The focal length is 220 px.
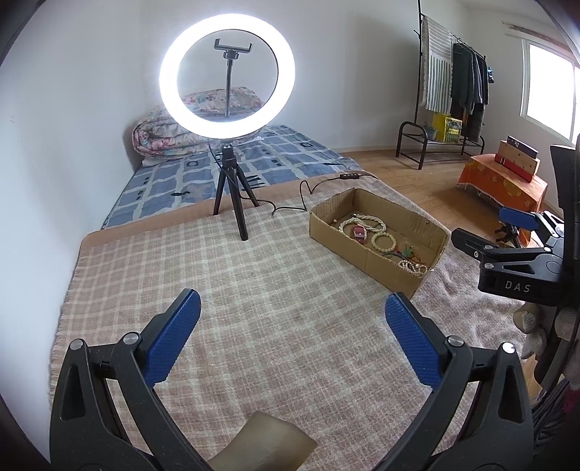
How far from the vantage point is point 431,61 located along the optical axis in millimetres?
1242

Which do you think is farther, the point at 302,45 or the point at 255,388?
the point at 302,45

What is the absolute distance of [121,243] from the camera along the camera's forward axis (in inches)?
18.10

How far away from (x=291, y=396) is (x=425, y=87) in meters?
2.206

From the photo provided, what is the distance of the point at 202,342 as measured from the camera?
11.19 inches

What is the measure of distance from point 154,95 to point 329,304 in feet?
5.428

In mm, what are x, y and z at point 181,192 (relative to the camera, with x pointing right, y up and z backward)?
(-376, 123, -702)

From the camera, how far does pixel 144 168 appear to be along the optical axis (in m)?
1.003

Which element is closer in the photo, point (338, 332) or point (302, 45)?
point (338, 332)

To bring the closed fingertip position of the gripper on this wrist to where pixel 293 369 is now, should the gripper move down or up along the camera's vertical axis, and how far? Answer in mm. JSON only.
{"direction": "down", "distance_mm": 153}

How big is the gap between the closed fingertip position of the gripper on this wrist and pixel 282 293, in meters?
0.247

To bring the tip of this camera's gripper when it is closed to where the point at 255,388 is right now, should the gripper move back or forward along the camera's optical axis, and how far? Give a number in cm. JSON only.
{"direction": "forward", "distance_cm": 10.4}

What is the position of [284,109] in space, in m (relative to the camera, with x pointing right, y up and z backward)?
(-0.053, 0.929, -1.569)

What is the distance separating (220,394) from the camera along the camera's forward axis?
8.79 inches

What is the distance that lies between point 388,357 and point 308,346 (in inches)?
4.68

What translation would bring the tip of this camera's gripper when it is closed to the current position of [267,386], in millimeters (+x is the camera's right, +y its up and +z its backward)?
(-30, -170, -107)

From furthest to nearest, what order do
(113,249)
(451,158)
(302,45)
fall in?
1. (451,158)
2. (302,45)
3. (113,249)

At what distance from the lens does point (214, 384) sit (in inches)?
9.19

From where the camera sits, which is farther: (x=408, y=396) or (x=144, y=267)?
(x=144, y=267)

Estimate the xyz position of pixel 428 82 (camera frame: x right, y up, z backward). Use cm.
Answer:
(120.1, 127.8, -135.7)

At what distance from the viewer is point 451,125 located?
1646 mm

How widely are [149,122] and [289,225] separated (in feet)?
3.037

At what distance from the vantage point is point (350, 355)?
269 millimetres

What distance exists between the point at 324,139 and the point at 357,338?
183.1 cm

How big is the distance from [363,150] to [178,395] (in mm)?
2260

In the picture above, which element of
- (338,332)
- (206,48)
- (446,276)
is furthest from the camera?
(206,48)

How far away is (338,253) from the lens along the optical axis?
0.428 m
